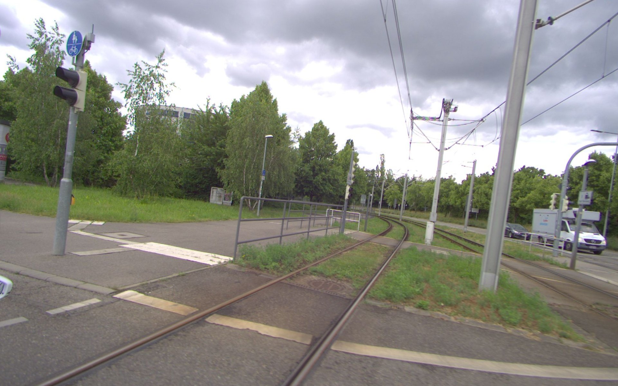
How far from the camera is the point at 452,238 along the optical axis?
26.4 m

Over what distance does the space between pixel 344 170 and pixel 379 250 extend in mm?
35830

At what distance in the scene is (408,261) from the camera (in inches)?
353

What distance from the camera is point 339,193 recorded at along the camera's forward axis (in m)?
39.6

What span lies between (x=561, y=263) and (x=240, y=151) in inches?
723

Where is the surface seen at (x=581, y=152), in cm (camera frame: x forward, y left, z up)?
(1615, -1380, 240)

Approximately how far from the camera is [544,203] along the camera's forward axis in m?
44.7

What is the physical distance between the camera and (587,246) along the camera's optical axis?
2152 cm

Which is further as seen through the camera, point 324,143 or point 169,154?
point 324,143

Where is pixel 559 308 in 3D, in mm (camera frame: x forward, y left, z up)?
(6505, -5098, -2117)

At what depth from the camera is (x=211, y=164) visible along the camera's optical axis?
28.6 metres

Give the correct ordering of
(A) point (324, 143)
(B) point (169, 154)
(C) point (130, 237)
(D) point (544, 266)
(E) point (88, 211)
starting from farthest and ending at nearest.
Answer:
(A) point (324, 143)
(B) point (169, 154)
(D) point (544, 266)
(E) point (88, 211)
(C) point (130, 237)

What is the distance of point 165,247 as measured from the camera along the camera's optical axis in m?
7.57

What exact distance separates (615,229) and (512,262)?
191 ft

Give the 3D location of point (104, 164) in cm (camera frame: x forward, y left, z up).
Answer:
(2954, 1911, 332)

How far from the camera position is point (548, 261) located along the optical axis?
1398cm

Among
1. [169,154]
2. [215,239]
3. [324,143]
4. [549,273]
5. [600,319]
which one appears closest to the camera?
[600,319]

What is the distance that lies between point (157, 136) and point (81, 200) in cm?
582

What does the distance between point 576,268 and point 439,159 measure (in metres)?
8.26

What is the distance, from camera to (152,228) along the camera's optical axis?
10.2 metres

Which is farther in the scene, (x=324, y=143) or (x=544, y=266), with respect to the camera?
(x=324, y=143)

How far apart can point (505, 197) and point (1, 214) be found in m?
13.6

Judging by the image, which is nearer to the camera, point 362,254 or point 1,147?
point 362,254
